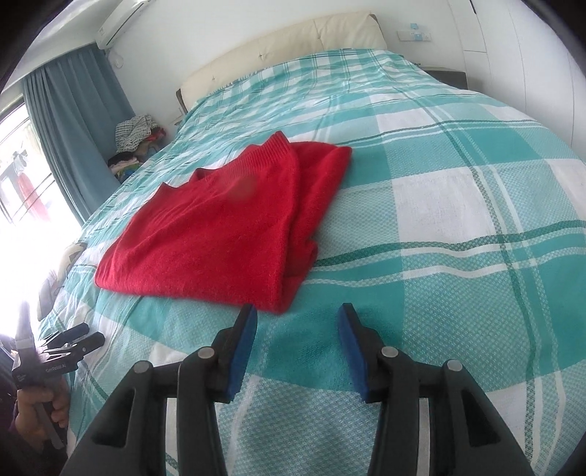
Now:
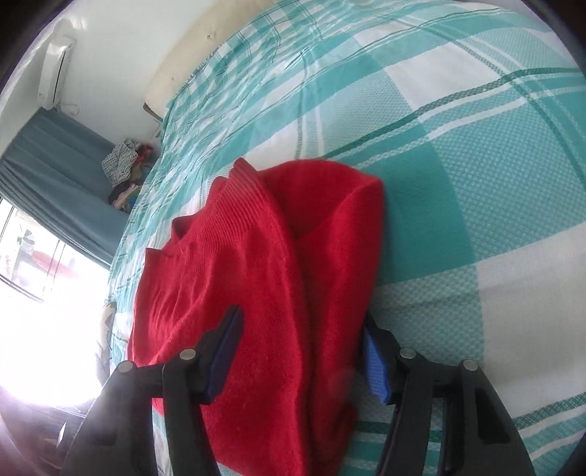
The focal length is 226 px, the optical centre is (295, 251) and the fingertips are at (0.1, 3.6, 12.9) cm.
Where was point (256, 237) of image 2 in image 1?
[277, 165]
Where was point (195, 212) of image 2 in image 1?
[218, 167]
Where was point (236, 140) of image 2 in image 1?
[266, 134]
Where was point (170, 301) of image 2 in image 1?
[181, 207]
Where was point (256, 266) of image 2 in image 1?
[271, 177]
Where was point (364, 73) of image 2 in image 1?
[364, 115]
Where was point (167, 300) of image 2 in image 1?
[177, 207]
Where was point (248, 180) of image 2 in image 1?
[281, 142]
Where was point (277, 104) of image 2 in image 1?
[302, 122]
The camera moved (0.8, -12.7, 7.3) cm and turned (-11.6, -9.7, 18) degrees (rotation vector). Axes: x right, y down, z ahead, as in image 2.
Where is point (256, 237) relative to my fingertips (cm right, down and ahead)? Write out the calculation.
In image 1: (277, 165)
Lens distortion: small
With the camera's turn undone = (277, 165) rotated by (11.6, 9.7, -18) degrees = (279, 114)
Parallax in y = 114 - 237 = -123 px
Pixels from centre = 114 - 251 = -137 px
Depth = (focal length × move down - pixels from centre × move ahead) / parallax = (226 × (-12.7) - (-137) × 7.3) / (-123) = (-2870.2 - (-1000.1)) / (-123) = -1870.1 / (-123) = 15.2 cm
Right of the camera = (x - centre x) × depth / focal length = (256 - 295) × 15.2 / 226 = -2.6 cm
Down from the camera = (y - centre y) × depth / focal length = (237 - 251) × 15.2 / 226 = -0.9 cm
From the fingertips = (right, down, depth) - fingertips = (-2.6, -0.9, 15.2) - (0.1, 3.6, 12.9) = (-2.7, -4.5, 2.3) cm
Is that point where the fingertips would close? no
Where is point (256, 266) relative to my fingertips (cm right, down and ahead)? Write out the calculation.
In image 1: (271, 177)
Lens distortion: small
With the camera's turn undone = (271, 177) rotated by (11.6, 9.7, -18) degrees = (278, 130)
Parallax in y = 130 - 266 = -136 px
Pixels from centre = 130 - 251 = -121 px
Depth = (focal length × move down - pixels from centre × move ahead) / parallax = (226 × (-12.7) - (-121) × 7.3) / (-136) = (-2870.2 - (-883.3)) / (-136) = -1986.9 / (-136) = 14.6 cm
Right of the camera = (x - centre x) × depth / focal length = (256 - 295) × 14.6 / 226 = -2.5 cm
Down from the camera = (y - centre y) × depth / focal length = (266 - 251) × 14.6 / 226 = 1.0 cm
From the fingertips = (right, down, depth) - fingertips = (-2.5, 1.0, 14.6) - (0.1, 3.6, 12.9) = (-2.6, -2.6, 1.7) cm
Is that point where the fingertips would close? no
